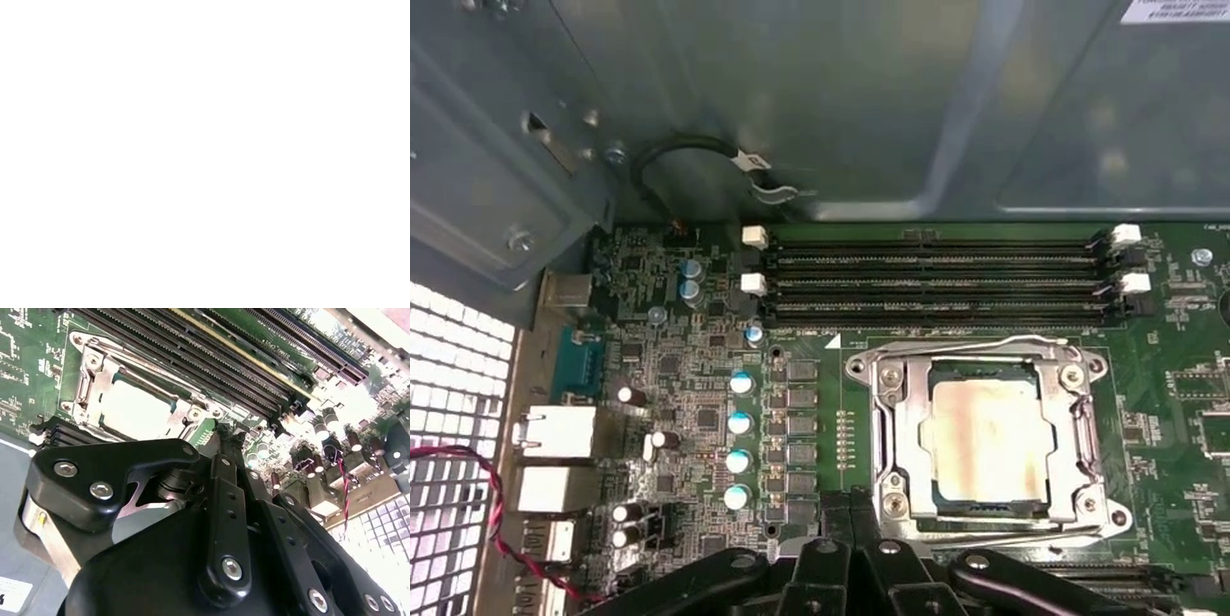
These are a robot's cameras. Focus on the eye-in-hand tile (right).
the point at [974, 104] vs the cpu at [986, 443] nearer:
The point at [974, 104]
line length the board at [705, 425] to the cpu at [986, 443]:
4.1 inches
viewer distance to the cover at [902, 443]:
7.4 inches
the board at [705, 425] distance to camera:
7.7 inches
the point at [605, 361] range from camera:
8.0 inches
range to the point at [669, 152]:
6.7 inches
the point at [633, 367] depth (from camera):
8.0 inches
